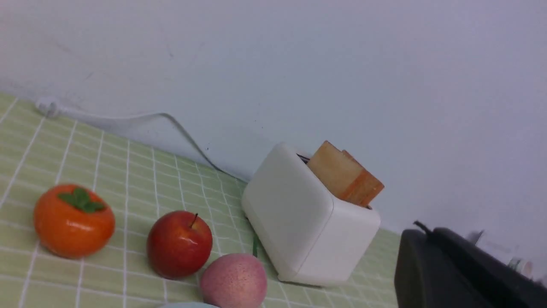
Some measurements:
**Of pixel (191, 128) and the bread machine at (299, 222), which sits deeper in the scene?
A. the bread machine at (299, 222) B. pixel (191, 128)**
B

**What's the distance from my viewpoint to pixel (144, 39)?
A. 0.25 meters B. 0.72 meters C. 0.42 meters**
B

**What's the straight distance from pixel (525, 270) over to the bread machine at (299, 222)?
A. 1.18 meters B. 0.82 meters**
A

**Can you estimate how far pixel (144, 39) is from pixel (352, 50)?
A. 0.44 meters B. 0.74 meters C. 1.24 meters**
A

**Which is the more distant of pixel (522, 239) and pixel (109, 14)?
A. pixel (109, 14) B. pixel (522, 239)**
B

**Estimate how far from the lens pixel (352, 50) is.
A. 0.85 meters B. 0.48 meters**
A

